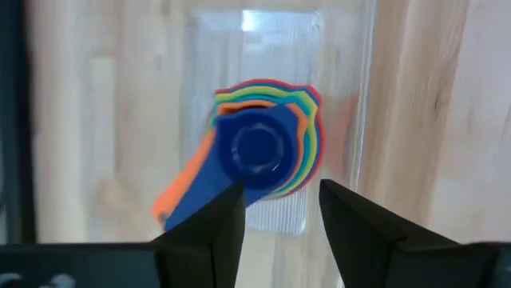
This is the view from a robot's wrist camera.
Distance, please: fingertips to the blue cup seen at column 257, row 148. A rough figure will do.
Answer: roughly 5 centimetres
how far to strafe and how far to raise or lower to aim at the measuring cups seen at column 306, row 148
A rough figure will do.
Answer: 2 centimetres to the right, then 0 centimetres up
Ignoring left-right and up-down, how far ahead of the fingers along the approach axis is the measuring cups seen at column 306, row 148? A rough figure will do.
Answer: roughly 5 centimetres
